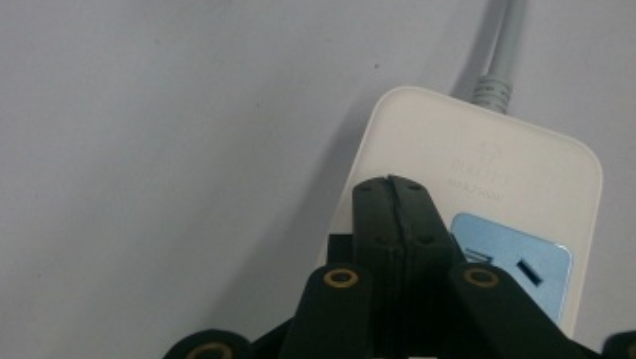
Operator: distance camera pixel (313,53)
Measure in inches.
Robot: 6.3 in
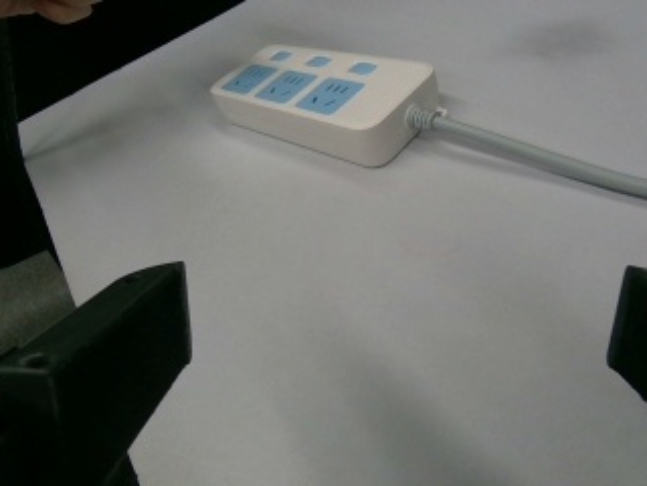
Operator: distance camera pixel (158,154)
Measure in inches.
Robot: 13.8 in
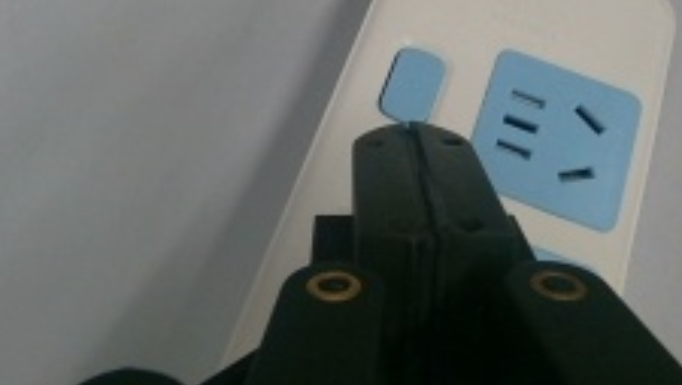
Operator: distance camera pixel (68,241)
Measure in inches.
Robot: 6.3 in
